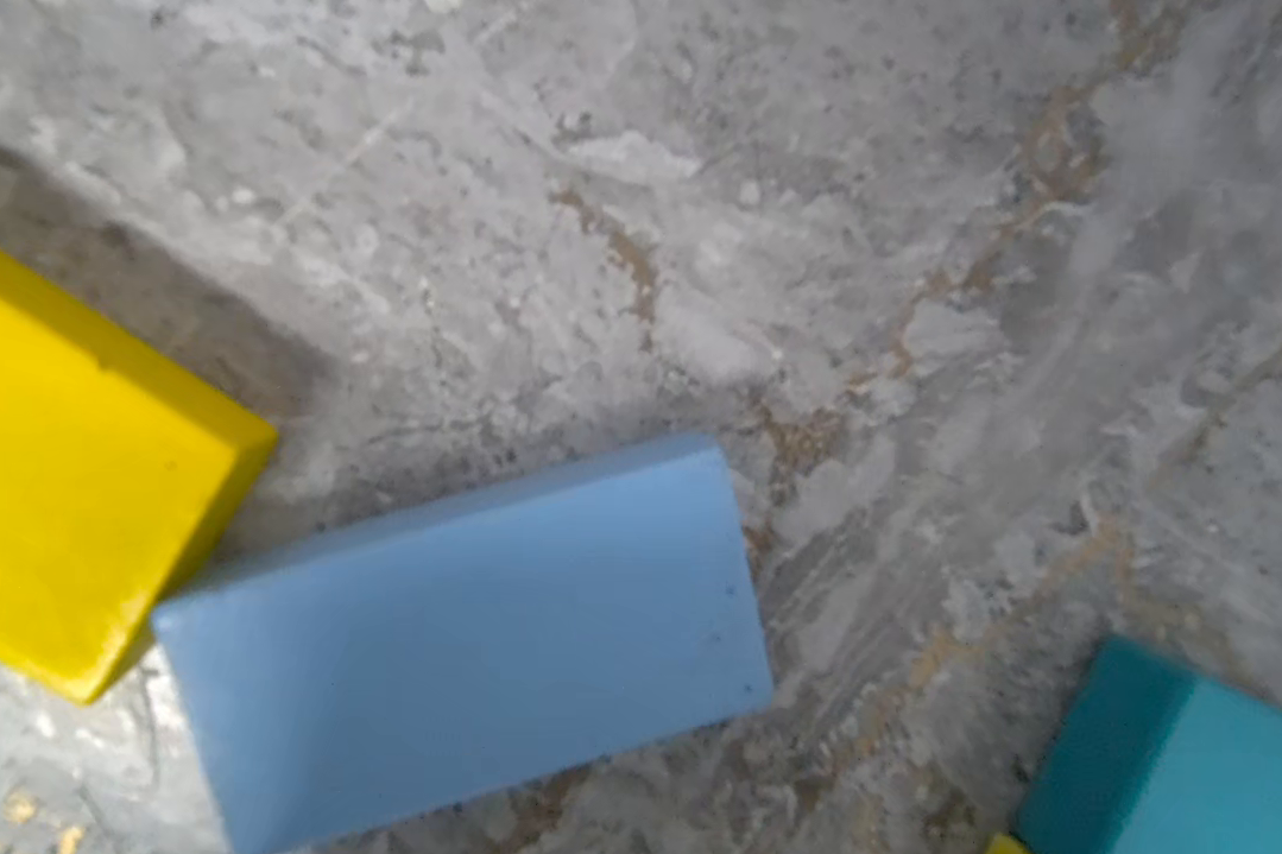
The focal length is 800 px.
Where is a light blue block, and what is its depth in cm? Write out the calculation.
Location: (513, 631)
Edges: (193, 728), (745, 560)
Size in pixels = √((745 - 193)² + (728 - 560)²) = 577 px
Physical size ≈ 5.8 cm
Distance = focal length × physical size / size in pixels = 800 × 5.8 / 577 = 8.0 cm
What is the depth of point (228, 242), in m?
0.09
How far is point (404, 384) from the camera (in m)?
0.09
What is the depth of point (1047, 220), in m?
0.10
